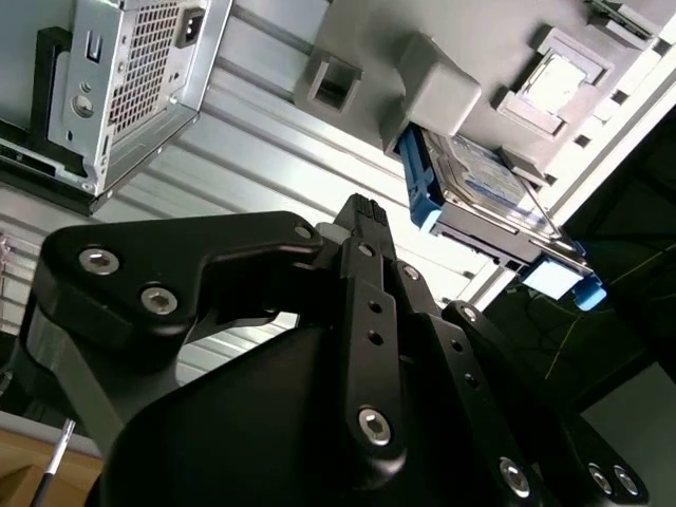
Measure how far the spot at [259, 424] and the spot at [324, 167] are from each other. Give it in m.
0.324 m or so.

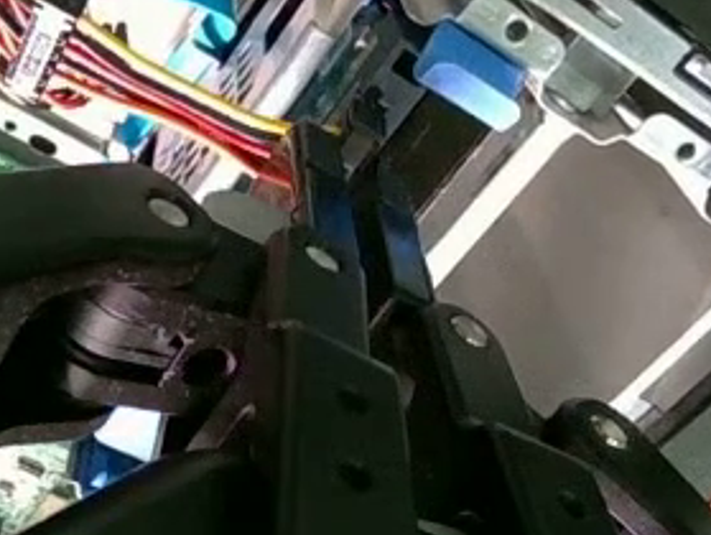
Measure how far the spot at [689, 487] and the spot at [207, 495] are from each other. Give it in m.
0.063 m or so.

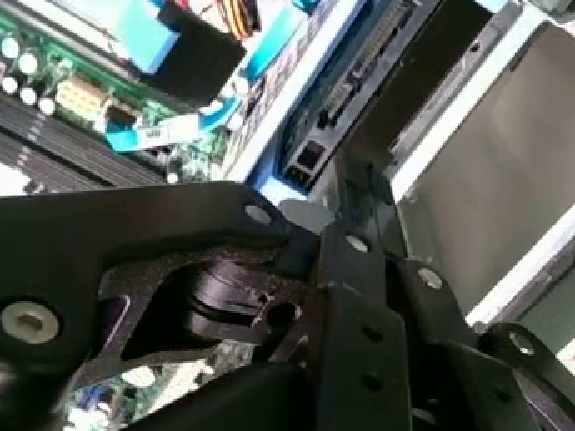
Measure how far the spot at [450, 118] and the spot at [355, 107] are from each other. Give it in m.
0.025 m or so.

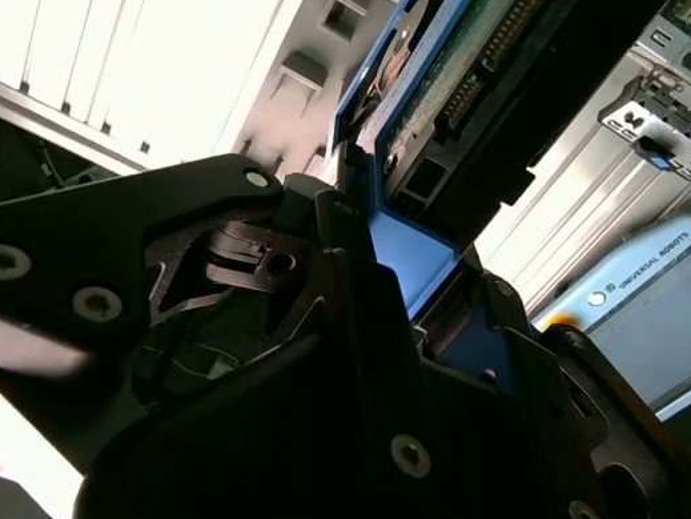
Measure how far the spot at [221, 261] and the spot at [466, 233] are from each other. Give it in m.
0.063 m or so.

